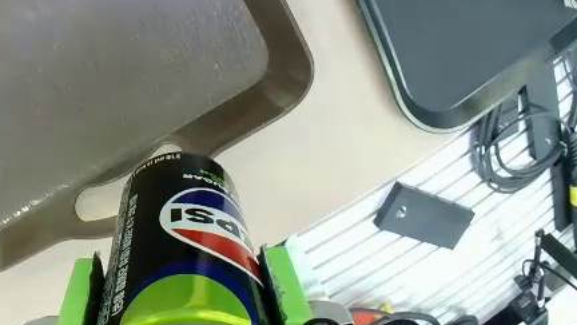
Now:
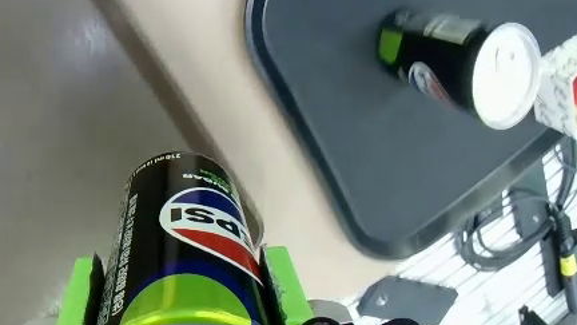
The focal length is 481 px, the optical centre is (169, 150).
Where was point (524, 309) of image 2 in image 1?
[540, 232]
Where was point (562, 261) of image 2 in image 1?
[573, 190]
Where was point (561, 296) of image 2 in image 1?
[569, 231]
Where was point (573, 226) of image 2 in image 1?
out of view
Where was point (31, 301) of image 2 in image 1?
[37, 174]
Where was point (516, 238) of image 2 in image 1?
[529, 160]
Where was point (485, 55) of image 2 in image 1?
out of view
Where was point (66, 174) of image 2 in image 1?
[91, 8]
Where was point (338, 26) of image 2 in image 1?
out of view
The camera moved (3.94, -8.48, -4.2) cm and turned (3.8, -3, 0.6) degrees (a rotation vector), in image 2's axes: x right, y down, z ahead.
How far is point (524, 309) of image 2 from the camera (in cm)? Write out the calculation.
In image 1: (540, 232)
Lens distortion: too large to triangulate
Depth ≈ 53.3 cm
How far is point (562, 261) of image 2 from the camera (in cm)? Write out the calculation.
In image 1: (573, 190)
Lens distortion: too large to triangulate
Depth ≈ 56.9 cm
